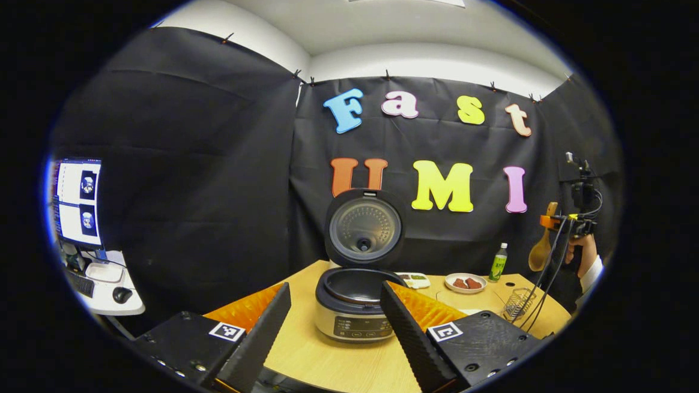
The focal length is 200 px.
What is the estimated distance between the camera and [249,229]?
2.861 ft

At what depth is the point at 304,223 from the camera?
1.089m

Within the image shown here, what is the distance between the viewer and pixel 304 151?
1.113 meters

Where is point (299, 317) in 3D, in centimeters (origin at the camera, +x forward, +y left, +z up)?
(41.7, 13.6, -38.2)

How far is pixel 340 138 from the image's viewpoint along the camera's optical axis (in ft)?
3.646

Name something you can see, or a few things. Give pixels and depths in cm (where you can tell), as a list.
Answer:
- table (343, 359)
- chopstick holder (517, 302)
- rice cooker (355, 308): 30.9 cm

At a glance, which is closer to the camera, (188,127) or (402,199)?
(188,127)

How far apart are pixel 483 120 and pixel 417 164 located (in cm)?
60.9

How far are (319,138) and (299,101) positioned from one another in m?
0.392

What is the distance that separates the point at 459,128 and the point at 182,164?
1.459 metres

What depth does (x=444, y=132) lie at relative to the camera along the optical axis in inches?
38.85

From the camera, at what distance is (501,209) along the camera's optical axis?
33.41 inches

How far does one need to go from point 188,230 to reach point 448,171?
135.0 centimetres

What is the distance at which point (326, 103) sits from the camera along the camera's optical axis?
44.88 inches

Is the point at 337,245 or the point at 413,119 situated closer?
the point at 337,245

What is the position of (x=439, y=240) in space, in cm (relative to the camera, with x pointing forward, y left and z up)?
(93.5, -49.1, -27.0)

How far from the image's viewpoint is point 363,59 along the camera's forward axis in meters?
1.344

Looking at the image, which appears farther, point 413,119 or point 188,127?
point 413,119
